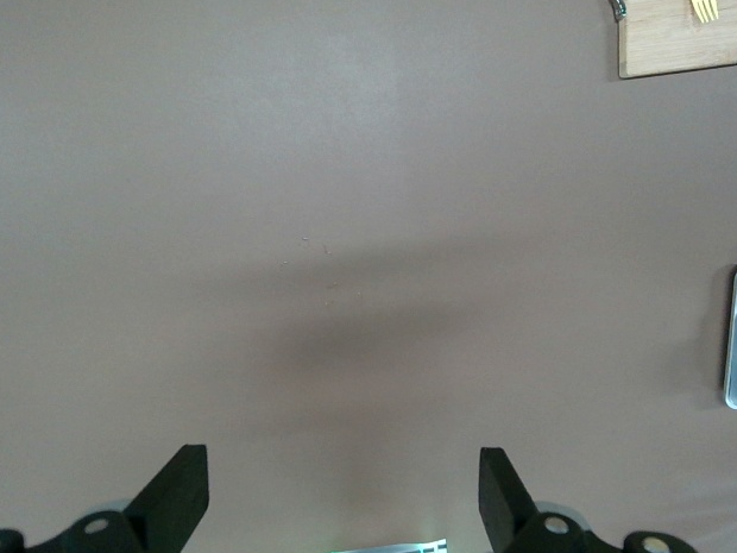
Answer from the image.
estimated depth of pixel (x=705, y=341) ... 23.6 in
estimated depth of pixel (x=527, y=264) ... 22.2 in
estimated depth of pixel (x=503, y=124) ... 20.5 in
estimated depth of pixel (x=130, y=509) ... 4.6 in
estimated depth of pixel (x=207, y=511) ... 25.3 in
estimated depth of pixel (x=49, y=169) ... 20.4 in
